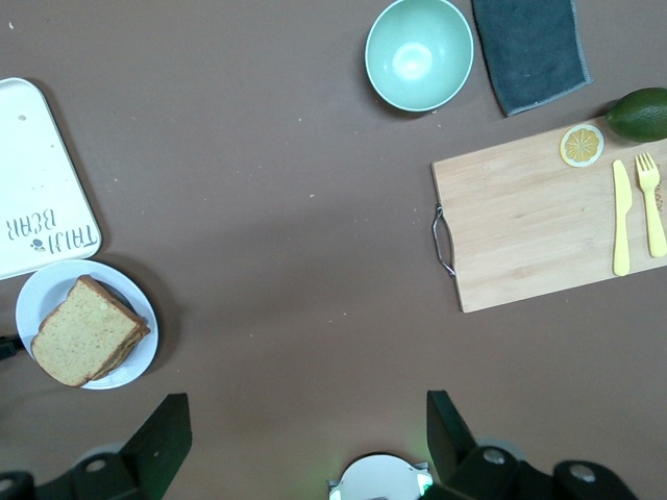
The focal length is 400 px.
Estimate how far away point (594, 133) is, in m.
0.549
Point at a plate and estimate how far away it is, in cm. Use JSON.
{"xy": [47, 286], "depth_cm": 61.8}
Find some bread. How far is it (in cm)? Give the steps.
Position in the image: (91, 332)
Edges: (53, 378), (117, 300)
Apparent size = √((117 - 53)² + (378 - 300)²) = 101 px
Actual size ≈ 14.7 cm
Depth = focal length · actual size / apparent size = 400 · 14.7 / 101 = 58.2 cm
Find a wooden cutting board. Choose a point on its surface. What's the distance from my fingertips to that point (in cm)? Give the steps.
Where the fingertips would meet: at (309, 398), depth ≈ 16.4 cm
Wooden cutting board: at (532, 219), depth ≈ 58.5 cm
Forward = object depth - fingertip depth = 58.5 - 16.4 = 42.1 cm
Right of the fingertips ≈ 29.7 cm
Down from the fingertips ≈ -10.7 cm
Distance = √(forward² + right² + down²) = √(42.1² + 29.7² + (-10.7)²) = 52.6 cm
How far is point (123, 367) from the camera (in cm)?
64.8
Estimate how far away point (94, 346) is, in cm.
59.0
